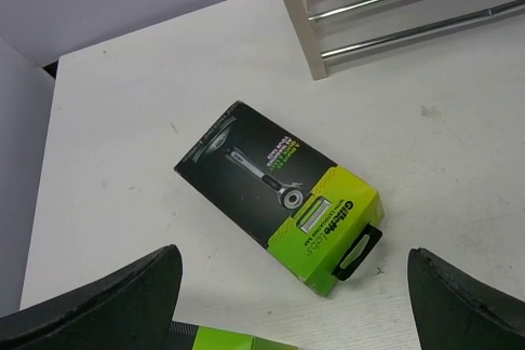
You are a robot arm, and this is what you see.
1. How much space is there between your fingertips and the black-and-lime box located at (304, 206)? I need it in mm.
~214 millimetres.
